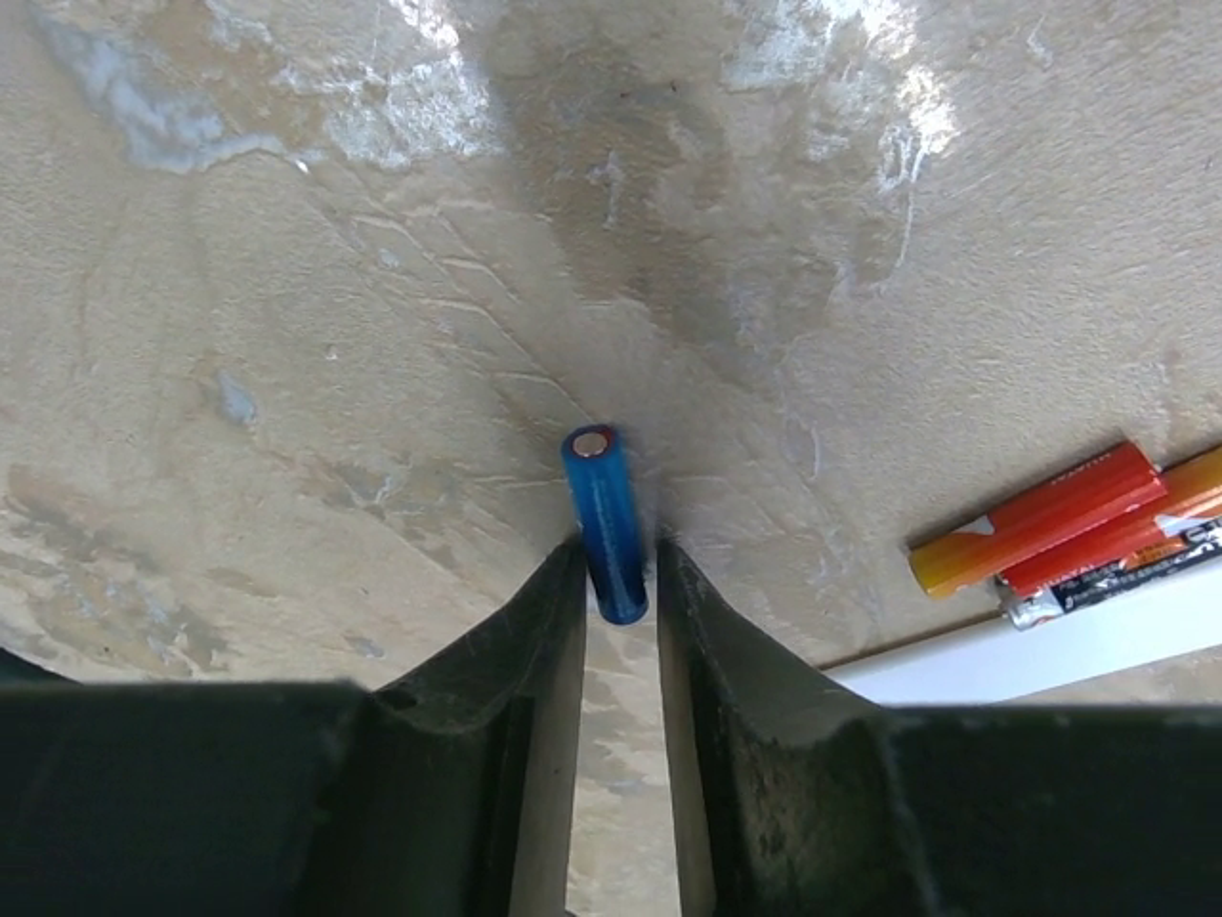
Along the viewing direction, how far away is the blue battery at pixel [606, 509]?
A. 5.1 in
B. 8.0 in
A
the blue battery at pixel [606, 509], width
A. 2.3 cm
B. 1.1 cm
B
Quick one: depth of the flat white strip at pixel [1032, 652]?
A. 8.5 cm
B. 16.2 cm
B
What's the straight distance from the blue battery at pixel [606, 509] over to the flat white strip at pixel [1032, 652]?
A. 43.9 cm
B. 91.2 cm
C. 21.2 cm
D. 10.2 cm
D
